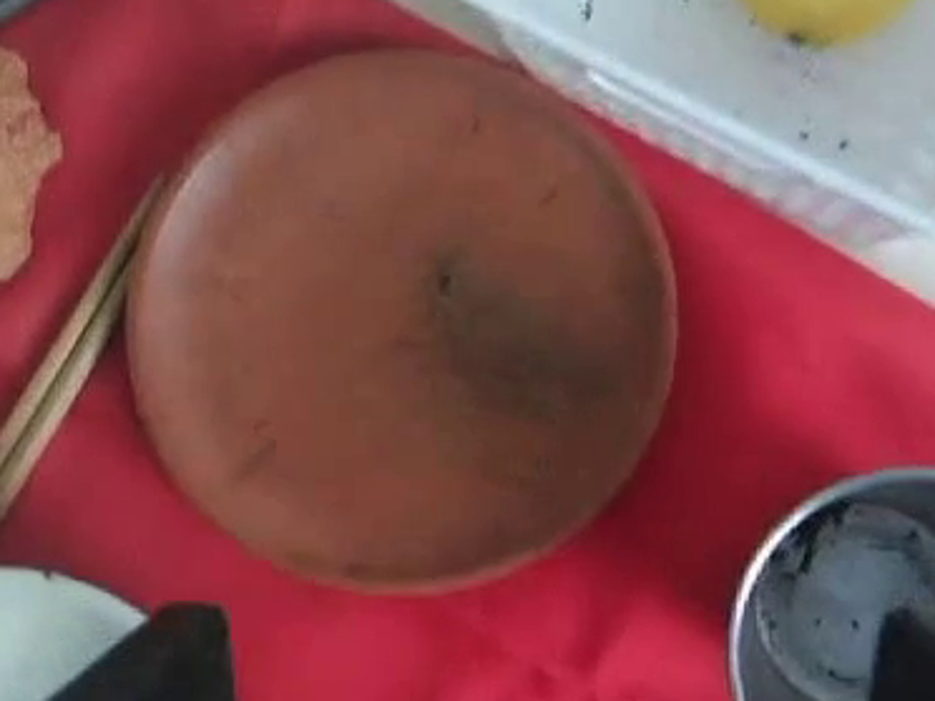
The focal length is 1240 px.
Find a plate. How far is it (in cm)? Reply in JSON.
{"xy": [403, 312], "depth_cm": 34.1}
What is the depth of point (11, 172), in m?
0.344
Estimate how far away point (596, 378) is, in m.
0.332
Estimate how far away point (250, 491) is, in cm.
33.6
